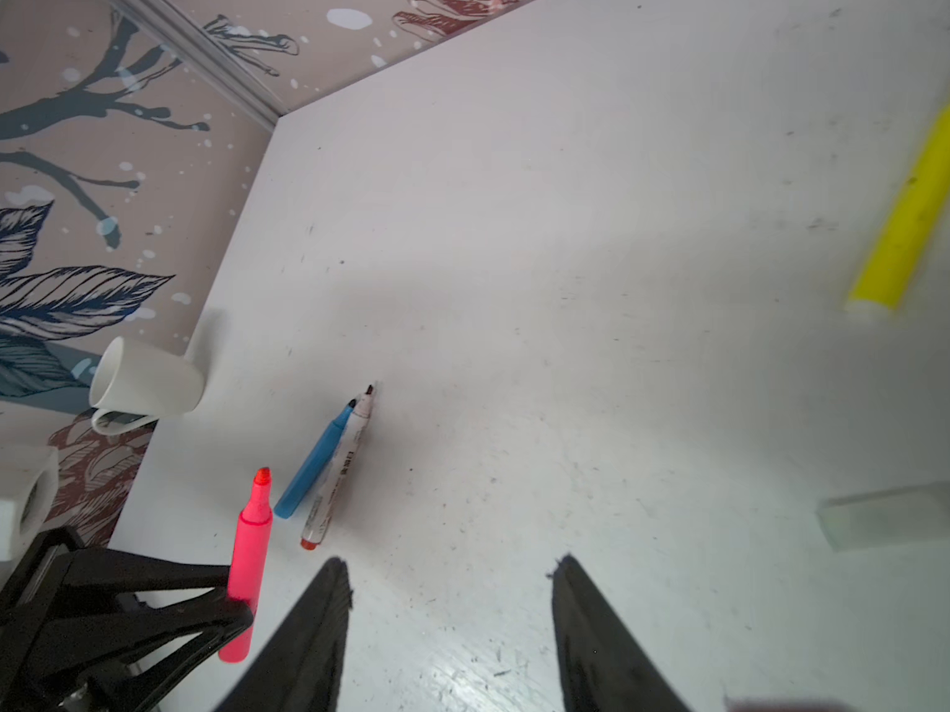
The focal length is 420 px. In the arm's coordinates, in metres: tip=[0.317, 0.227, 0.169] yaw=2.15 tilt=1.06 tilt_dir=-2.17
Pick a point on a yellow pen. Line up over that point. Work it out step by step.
Yellow pen: pixel (879, 289)
Spot straight below the gripper: (627, 573)
Offset right in the picture ~ 0.128 m
Offset up in the picture ~ 0.103 m
Picture right, in the arm's axes = (cos(yaw), sin(yaw)) = (cos(2.15), sin(2.15)) = (-0.547, 0.837)
Picture up, in the arm's axes = (-sin(yaw), cos(yaw)) = (-0.837, -0.547)
Move = offset right * picture right + offset up * picture up = 0.128 * (-0.547, 0.837) + 0.103 * (-0.837, -0.547) = (-0.156, 0.051) m
Target = tip + move = (0.317, 0.227) + (-0.156, 0.051) = (0.161, 0.278) m
Distance to move = sqrt((-0.156)**2 + 0.051**2) = 0.164 m
Already lined up (within 0.02 m)? 0.164 >= 0.02, so no
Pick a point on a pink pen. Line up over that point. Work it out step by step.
Pink pen: pixel (255, 521)
Spot straight below the gripper: (627, 573)
Offset right in the picture ~ -0.130 m
Offset up in the picture ~ 0.019 m
Picture right, in the arm's axes = (cos(yaw), sin(yaw)) = (cos(2.15), sin(2.15)) = (-0.547, 0.837)
Picture up, in the arm's axes = (-sin(yaw), cos(yaw)) = (-0.837, -0.547)
Move = offset right * picture right + offset up * picture up = -0.130 * (-0.547, 0.837) + 0.019 * (-0.837, -0.547) = (0.055, -0.119) m
Target = tip + move = (0.317, 0.227) + (0.055, -0.119) = (0.372, 0.108) m
Distance to move = sqrt(0.055**2 + (-0.119)**2) = 0.131 m
Already lined up (within 0.02 m)? 0.131 >= 0.02, so no
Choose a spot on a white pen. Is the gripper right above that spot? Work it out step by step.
White pen: pixel (346, 448)
Spot straight below the gripper: (627, 573)
Offset right in the picture ~ -0.203 m
Offset up in the picture ~ 0.083 m
Picture right, in the arm's axes = (cos(yaw), sin(yaw)) = (cos(2.15), sin(2.15)) = (-0.547, 0.837)
Picture up, in the arm's axes = (-sin(yaw), cos(yaw)) = (-0.837, -0.547)
Move = offset right * picture right + offset up * picture up = -0.203 * (-0.547, 0.837) + 0.083 * (-0.837, -0.547) = (0.042, -0.215) m
Target = tip + move = (0.317, 0.227) + (0.042, -0.215) = (0.359, 0.012) m
Distance to move = sqrt(0.042**2 + (-0.215)**2) = 0.219 m
Lined up (within 0.02 m)? 0.219 >= 0.02, so no
